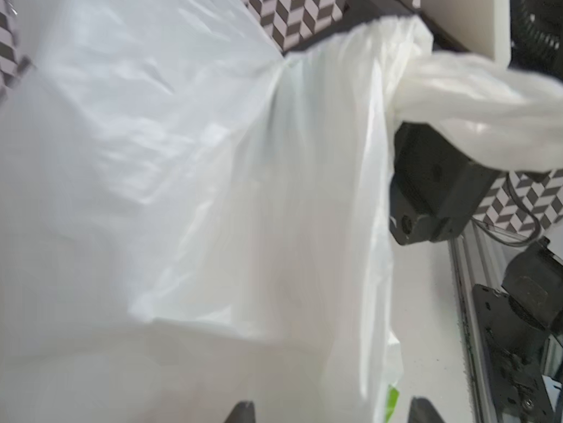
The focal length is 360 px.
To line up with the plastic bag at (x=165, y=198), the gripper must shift left.
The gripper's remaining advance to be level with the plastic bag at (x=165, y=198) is 0.6in.
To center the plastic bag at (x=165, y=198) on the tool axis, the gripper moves 1.3in left and 1.9in up.
